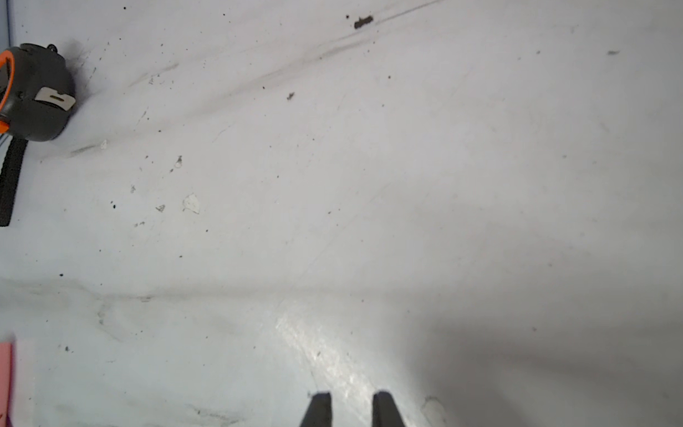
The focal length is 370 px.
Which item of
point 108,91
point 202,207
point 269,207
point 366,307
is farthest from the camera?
point 108,91

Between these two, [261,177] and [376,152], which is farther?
[261,177]

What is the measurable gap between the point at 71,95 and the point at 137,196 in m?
0.109

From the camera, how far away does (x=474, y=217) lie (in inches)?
4.62

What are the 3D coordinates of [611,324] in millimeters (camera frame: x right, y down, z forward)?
(71, 27, 97)

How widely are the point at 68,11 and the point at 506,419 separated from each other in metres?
0.370

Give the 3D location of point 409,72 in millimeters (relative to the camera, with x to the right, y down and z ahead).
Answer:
(25, -49, 134)

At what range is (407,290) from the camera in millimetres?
126

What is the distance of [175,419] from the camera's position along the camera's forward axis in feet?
0.561

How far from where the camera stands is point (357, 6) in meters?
0.150

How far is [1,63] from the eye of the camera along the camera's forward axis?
24.7 centimetres

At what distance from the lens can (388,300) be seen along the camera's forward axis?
129 millimetres

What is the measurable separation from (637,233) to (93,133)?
28.1 centimetres

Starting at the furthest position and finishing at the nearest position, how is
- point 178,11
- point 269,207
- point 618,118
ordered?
point 178,11 → point 269,207 → point 618,118

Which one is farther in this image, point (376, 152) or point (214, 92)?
point (214, 92)

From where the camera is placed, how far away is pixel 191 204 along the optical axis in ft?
0.602

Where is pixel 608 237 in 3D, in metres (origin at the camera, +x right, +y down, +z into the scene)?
(0.072, 0.006, 0.100)

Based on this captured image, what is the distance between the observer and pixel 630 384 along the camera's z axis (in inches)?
3.71

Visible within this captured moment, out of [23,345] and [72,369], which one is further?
[23,345]

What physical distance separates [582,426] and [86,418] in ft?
0.752

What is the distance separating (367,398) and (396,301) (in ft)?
0.107

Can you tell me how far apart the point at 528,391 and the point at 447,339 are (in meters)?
0.025

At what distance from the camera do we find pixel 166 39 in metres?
0.214
